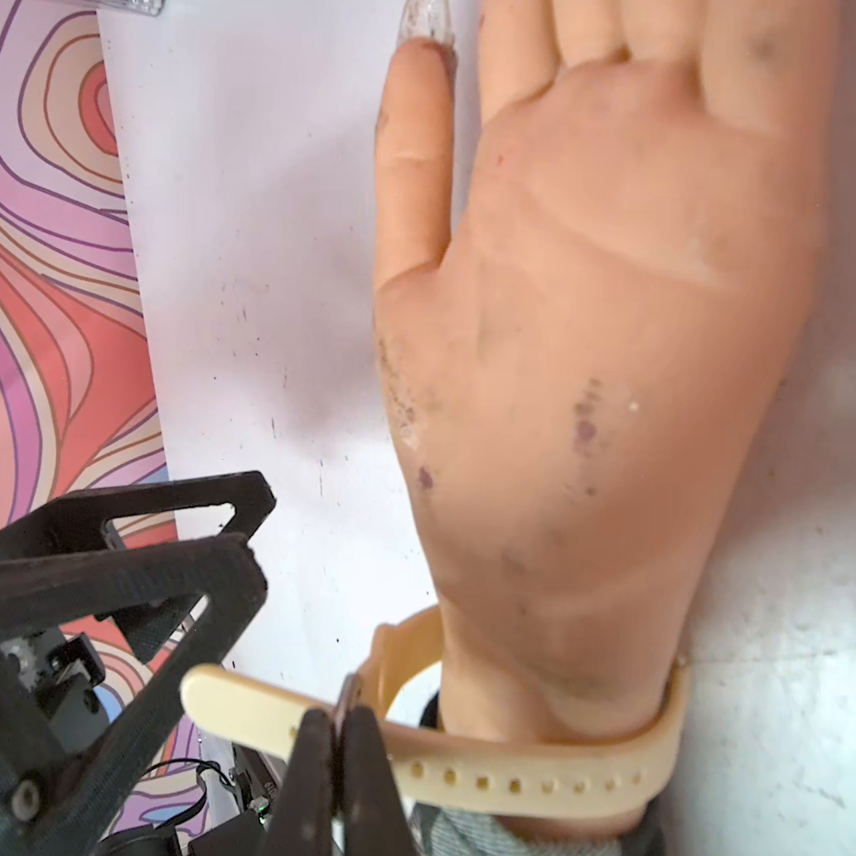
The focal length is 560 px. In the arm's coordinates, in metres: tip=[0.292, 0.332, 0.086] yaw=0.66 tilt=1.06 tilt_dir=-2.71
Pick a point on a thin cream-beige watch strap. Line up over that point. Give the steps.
Thin cream-beige watch strap: at (533, 778)
Going straight down, the gripper lands at: (511, 671)
Offset right in the picture ≈ 0.013 m
Offset up in the picture ≈ -0.011 m
Picture right, in the arm's axes = (cos(yaw), sin(yaw)) = (cos(0.66), sin(0.66)) = (0.790, 0.613)
Picture up, in the arm's axes = (-sin(yaw), cos(yaw)) = (-0.613, 0.790)
Move = offset right × picture right + offset up × picture up = 0.013 × (0.790, 0.613) + (-0.011) × (-0.613, 0.790) = (0.017, -0.001) m
Goal = tip + move = (0.292, 0.332) + (0.017, -0.001) = (0.309, 0.331) m
Distance to move = √(0.017² + (-0.001)²) = 0.017 m
Lined up before the move (within 0.02 m)? 0.017 < 0.02, so yes
